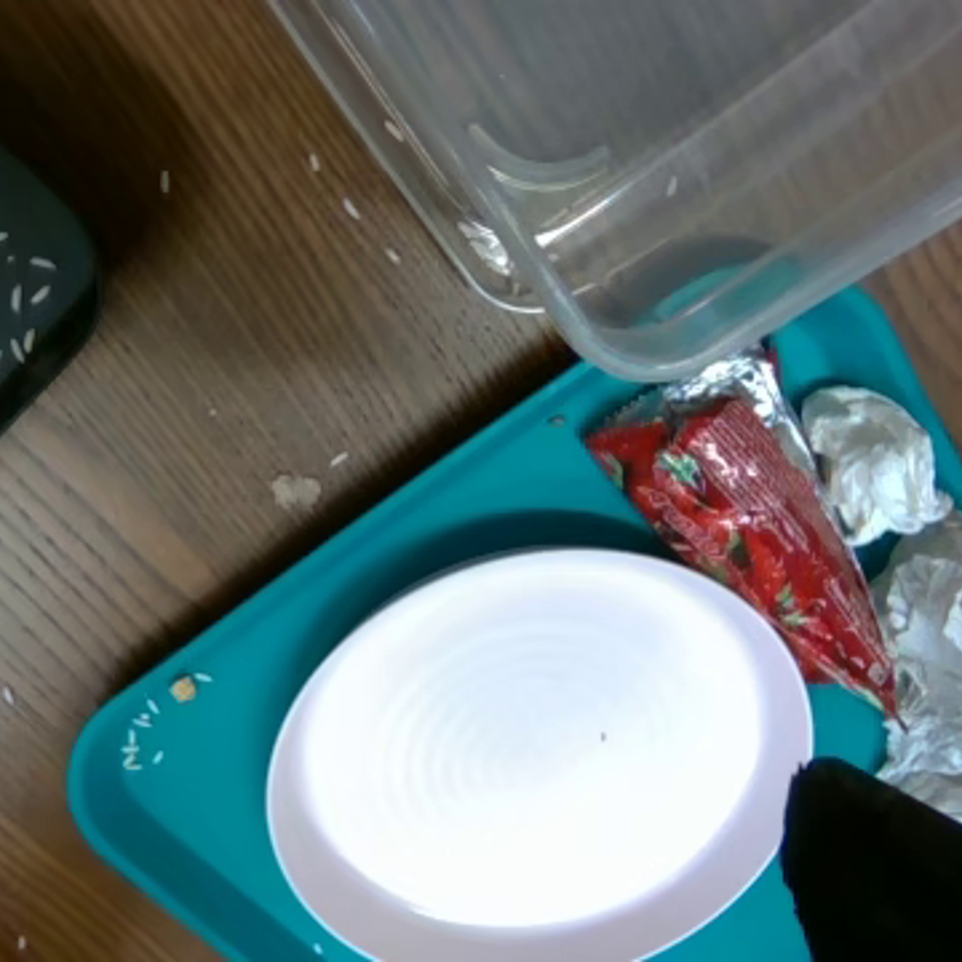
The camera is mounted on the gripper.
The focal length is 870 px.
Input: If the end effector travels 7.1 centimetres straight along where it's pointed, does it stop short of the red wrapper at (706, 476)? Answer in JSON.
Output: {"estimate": true}
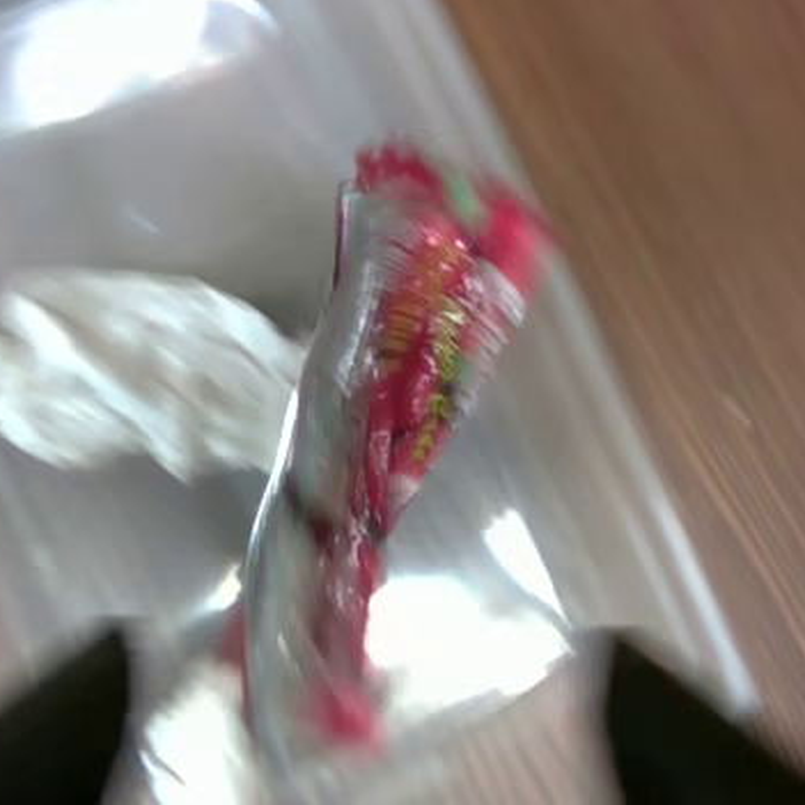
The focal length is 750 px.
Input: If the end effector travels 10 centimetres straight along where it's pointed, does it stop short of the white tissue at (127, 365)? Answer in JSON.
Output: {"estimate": true}
